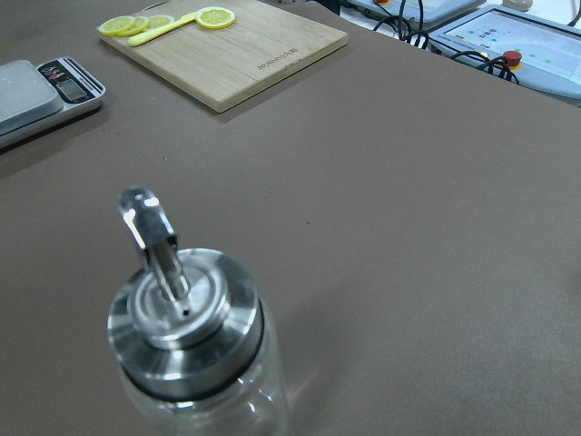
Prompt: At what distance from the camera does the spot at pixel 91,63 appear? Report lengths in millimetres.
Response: 625

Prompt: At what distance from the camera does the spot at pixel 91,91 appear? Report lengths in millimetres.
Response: 528

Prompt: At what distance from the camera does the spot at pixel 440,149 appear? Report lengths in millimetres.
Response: 446

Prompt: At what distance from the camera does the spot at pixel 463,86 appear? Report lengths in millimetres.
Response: 525

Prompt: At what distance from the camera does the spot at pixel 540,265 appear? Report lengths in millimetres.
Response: 340

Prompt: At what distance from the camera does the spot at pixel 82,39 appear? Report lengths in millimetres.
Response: 683

